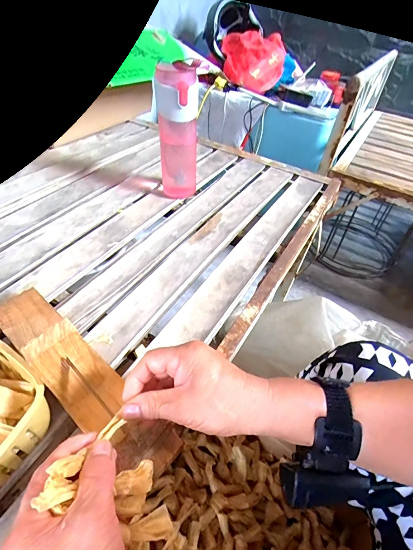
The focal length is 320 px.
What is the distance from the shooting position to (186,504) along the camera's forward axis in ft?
1.378

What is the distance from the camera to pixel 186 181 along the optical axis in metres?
0.609

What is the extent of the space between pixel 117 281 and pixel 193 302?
119 millimetres

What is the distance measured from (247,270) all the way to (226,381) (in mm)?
270

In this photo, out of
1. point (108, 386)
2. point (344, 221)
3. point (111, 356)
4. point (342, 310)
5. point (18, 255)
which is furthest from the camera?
point (344, 221)

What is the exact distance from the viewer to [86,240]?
20.69 inches

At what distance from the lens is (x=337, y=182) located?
721mm

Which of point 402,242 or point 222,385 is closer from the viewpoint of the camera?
point 222,385

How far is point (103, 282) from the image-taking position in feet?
1.532

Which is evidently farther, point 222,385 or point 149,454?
point 149,454

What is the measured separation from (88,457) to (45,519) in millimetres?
41

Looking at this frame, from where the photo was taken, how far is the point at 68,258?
1.627 feet

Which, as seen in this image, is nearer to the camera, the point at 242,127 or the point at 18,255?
the point at 18,255

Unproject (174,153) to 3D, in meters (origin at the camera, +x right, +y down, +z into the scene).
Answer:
(-0.057, -0.218, 0.572)

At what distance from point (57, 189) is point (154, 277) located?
0.313 metres

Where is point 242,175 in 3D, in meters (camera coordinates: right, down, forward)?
(0.079, -0.222, 0.710)

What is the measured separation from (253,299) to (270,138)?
2.806 ft

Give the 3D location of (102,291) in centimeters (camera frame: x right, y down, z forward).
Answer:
(-14.9, 2.4, 45.5)

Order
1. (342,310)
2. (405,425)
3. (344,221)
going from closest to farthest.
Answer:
(405,425)
(342,310)
(344,221)

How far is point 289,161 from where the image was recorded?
1.159 meters

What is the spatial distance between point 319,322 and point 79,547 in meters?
0.502

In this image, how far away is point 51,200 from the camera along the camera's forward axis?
59.8 cm

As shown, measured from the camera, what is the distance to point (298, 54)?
4.213 feet
